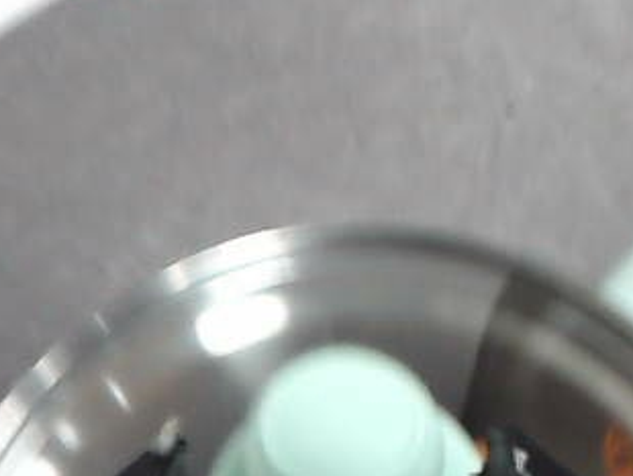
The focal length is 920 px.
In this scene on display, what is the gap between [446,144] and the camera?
1.521 ft

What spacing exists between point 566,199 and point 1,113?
0.301 m

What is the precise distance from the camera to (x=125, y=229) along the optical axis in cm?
44.0

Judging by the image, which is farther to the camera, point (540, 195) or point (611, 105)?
point (611, 105)

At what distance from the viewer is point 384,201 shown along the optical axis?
1.442 ft

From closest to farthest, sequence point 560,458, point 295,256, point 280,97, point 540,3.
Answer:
point 560,458, point 295,256, point 280,97, point 540,3

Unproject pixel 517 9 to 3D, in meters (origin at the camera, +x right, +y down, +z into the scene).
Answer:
(0.117, -0.133, 0.538)

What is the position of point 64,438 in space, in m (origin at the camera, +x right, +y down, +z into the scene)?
(-0.056, 0.045, 0.208)

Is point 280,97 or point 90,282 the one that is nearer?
point 90,282

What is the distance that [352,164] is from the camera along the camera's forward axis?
1.504ft

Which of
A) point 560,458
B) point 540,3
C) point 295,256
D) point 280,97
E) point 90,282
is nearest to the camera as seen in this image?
point 560,458

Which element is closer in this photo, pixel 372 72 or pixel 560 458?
pixel 560 458

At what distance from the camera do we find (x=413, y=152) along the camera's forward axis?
1.515ft

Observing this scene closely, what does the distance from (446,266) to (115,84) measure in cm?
33.8

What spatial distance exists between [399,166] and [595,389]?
0.256 metres

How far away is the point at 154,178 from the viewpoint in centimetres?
46.2

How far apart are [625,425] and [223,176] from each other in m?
0.290

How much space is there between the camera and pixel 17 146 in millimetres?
487

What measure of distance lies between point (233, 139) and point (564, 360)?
0.293 m

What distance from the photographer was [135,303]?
8.81 inches

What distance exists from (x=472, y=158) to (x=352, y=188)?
2.45 inches

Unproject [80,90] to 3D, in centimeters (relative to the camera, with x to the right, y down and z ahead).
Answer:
(-12.9, -8.1, 51.5)

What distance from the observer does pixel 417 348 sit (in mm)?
228
